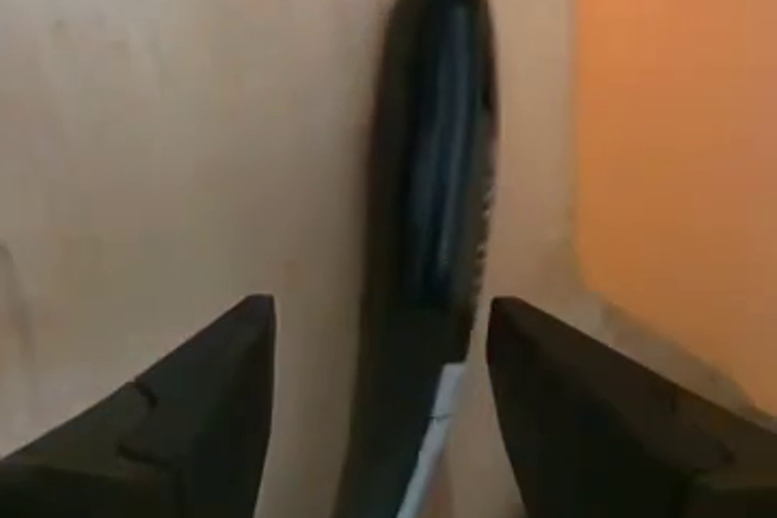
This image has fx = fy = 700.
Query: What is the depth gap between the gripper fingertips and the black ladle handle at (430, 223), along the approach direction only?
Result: 0.6 inches ahead.
